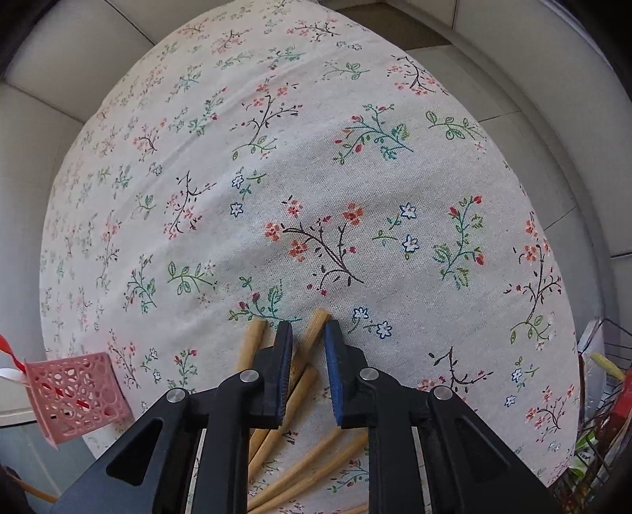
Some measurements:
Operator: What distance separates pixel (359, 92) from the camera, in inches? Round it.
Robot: It's 5 in away.
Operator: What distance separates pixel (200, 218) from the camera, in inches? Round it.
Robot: It's 6 in away.
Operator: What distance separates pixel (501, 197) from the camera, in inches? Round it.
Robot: It's 4 in away.
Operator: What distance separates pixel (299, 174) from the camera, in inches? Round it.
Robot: It's 5 in away.
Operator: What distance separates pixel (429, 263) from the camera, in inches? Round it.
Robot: It's 5 in away.
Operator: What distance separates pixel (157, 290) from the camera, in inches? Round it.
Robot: It's 6 in away.
